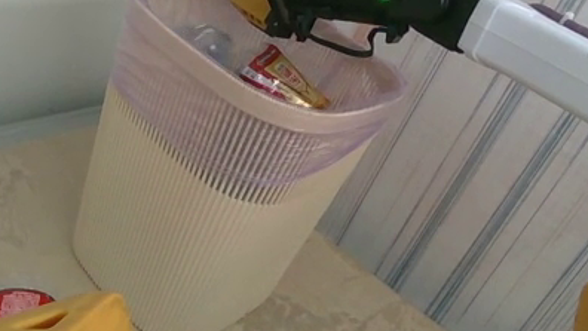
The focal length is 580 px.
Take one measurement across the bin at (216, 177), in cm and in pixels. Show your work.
True size ≈ 24.1 cm
Opposite edges: (102, 110), (315, 224)
Size in pixels = √((315 - 102)² + (224 - 110)²) = 242 px
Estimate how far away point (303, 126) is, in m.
0.456
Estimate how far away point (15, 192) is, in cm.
65.1
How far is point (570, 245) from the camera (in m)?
0.752
